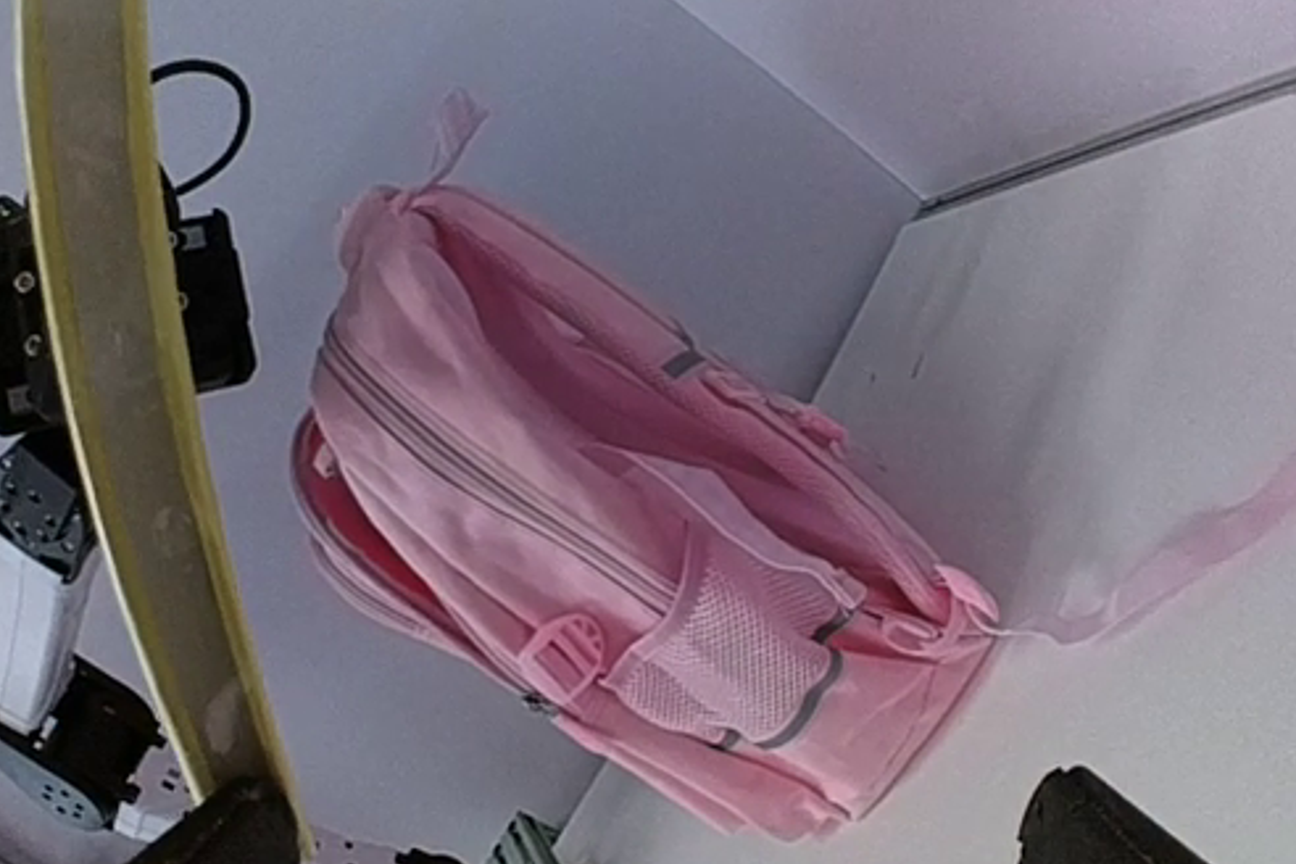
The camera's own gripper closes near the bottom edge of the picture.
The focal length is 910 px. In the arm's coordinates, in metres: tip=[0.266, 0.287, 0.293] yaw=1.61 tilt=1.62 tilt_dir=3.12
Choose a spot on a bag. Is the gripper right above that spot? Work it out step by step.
Bag: pixel (554, 491)
Going straight down, the gripper lands at: (686, 827)
Error right in the image ≈ -0.116 m
Error up in the image ≈ 0.270 m
Image right, in the arm's axes = (cos(yaw), sin(yaw)) = (cos(1.61), sin(1.61)) = (-0.039, 0.999)
Image up, in the arm's axes = (-sin(yaw), cos(yaw)) = (-0.999, -0.039)
Move = error right × image right + error up × image up = -0.116 × (-0.039, 0.999) + 0.270 × (-0.999, -0.039) = (-0.265, -0.126) m
Goal = tip + move = (0.266, 0.287) + (-0.265, -0.126) = (0.001, 0.161) m
Length of the move = √((-0.265)² + (-0.126)²) = 0.293 m
Lined up (within 0.02 m)? 0.293 ≥ 0.02, so no
